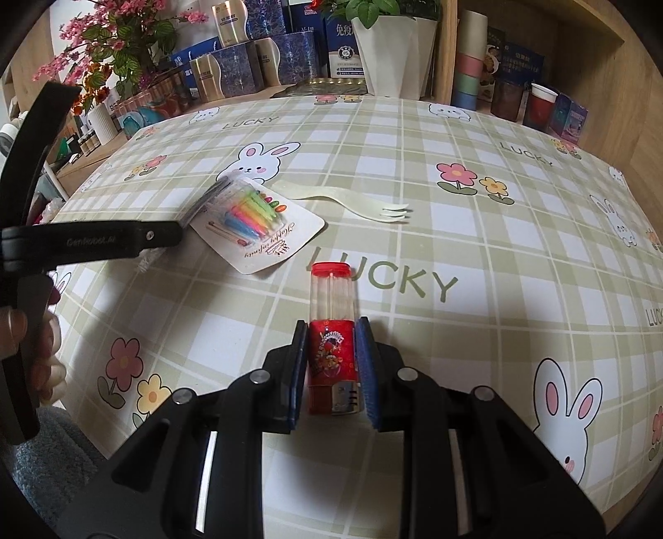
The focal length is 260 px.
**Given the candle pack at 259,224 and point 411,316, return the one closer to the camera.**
point 411,316

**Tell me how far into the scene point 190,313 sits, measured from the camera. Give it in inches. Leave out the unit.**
6

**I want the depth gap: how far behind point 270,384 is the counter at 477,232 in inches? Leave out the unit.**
4

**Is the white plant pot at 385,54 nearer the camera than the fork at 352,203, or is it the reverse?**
fork

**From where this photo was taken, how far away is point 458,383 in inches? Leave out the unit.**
4

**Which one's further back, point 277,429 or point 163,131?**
point 163,131

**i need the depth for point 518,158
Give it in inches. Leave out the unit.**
9

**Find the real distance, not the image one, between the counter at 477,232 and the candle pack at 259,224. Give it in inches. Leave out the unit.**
6

